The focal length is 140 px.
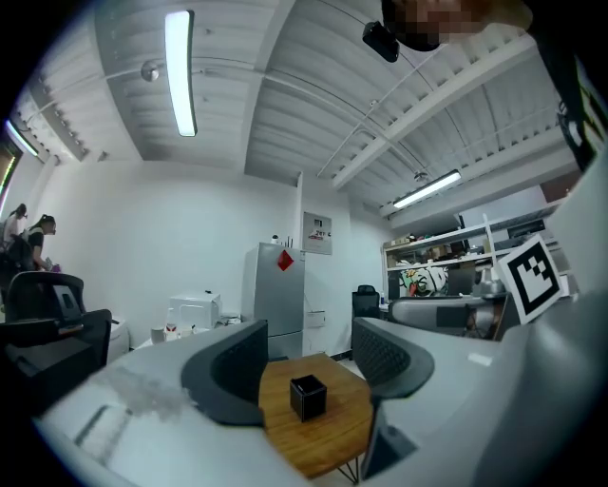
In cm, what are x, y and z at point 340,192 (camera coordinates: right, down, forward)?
(59.7, -91.3, 234.1)

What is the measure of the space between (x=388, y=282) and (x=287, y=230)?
85.00 inches

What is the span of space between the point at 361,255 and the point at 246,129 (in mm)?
2545

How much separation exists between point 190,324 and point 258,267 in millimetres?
661

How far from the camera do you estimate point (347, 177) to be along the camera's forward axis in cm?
196.0

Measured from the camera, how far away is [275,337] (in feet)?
3.691

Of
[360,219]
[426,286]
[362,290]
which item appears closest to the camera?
[426,286]

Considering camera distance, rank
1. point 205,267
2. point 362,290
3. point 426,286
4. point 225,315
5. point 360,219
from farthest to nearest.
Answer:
point 360,219 > point 362,290 > point 205,267 > point 225,315 > point 426,286

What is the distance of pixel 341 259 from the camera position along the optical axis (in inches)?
80.51

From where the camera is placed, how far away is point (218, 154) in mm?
1699

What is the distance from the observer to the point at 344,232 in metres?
2.174

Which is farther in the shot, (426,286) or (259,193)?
(259,193)

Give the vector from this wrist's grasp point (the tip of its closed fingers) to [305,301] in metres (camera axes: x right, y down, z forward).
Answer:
(-0.013, 0.628, 1.584)

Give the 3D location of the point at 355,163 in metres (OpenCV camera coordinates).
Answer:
(0.691, -1.145, 1.767)

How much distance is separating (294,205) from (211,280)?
1.531 meters

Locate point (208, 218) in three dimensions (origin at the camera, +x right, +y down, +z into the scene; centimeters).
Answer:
(-122.8, -34.6, 159.2)

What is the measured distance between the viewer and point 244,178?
74.91 inches

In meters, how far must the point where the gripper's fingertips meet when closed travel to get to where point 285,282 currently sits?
1.219

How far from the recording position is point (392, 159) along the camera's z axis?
5.583ft

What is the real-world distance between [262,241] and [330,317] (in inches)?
53.02

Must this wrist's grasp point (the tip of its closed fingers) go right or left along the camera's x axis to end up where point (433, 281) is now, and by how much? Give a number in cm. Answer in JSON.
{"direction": "right", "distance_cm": 74.6}

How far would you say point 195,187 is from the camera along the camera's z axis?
1579 mm

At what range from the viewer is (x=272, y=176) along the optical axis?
7.058ft

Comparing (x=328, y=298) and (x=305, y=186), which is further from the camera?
(x=305, y=186)

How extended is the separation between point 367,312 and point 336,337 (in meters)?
0.601

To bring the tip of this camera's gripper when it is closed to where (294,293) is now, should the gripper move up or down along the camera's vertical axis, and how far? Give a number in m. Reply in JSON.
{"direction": "down", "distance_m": 0.400}

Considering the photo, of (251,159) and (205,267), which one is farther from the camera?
(251,159)
